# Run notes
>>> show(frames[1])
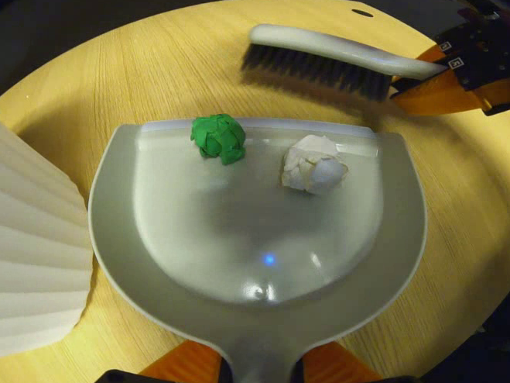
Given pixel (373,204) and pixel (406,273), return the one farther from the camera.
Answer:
pixel (373,204)
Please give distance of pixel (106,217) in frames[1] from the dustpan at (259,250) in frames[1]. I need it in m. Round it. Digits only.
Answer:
0.10
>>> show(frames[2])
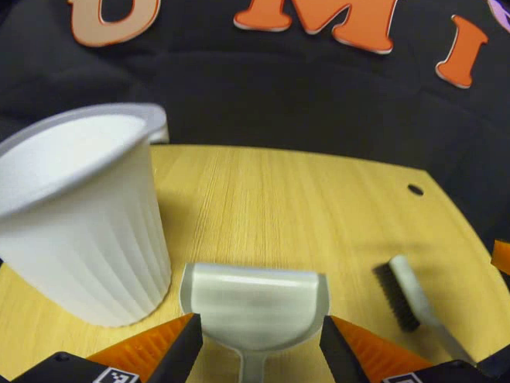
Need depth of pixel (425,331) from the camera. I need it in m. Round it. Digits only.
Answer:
0.18
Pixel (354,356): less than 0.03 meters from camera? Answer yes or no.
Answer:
no
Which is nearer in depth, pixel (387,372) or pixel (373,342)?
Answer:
pixel (387,372)
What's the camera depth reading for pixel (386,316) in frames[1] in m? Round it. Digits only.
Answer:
0.15
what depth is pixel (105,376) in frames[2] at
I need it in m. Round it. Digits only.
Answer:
0.05
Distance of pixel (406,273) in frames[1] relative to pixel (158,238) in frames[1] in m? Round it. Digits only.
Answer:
0.15
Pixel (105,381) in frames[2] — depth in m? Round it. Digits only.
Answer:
0.04
